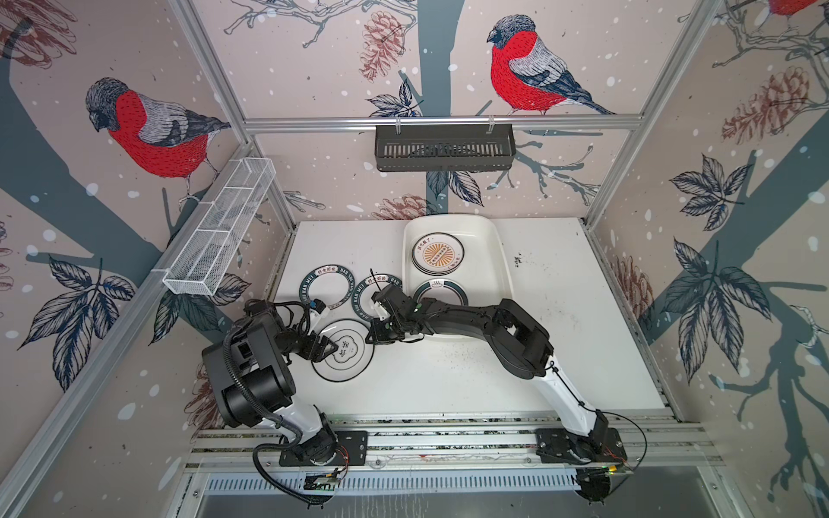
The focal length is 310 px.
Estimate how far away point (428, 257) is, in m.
1.089
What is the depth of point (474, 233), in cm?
117.7
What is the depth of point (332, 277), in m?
1.073
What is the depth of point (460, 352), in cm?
90.2
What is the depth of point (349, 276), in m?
1.063
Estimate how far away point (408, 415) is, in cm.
81.7
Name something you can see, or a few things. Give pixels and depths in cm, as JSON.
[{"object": "large orange sunburst plate", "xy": [434, 254], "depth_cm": 110.3}]
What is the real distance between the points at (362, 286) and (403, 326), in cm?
32.4
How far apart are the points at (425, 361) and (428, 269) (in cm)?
30.2
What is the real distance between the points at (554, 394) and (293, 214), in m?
1.092
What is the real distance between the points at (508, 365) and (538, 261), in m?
0.603
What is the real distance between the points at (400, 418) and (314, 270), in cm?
54.6
